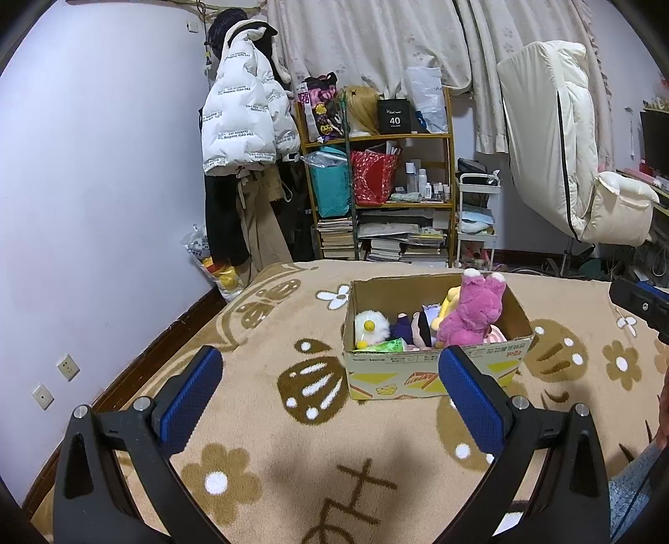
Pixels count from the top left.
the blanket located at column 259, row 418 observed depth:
31.5 centimetres.
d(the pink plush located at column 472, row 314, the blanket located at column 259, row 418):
31.2 centimetres.
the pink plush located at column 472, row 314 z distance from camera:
26.3 centimetres.
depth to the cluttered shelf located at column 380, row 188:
113.1 centimetres.
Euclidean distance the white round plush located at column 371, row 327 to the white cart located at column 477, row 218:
99.4 centimetres.
